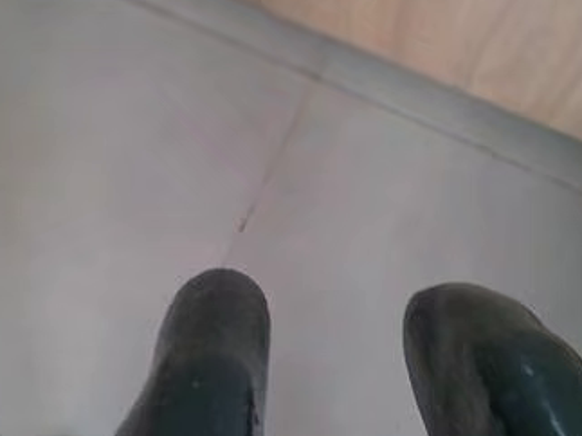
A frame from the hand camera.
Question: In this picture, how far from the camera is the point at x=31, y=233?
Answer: 69.3cm.

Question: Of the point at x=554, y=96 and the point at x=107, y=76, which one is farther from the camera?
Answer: The point at x=107, y=76 is the more distant one.

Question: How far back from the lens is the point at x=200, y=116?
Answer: Looks like 71.3cm.

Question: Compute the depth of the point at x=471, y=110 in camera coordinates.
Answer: Roughly 69.3cm.

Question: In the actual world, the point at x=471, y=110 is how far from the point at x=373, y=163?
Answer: It's about 10.2cm.

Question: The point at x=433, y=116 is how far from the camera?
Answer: Around 69.5cm.

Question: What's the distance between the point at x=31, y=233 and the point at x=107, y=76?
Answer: Close to 17.3cm.

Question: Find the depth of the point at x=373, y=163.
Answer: Maybe 69.0cm.

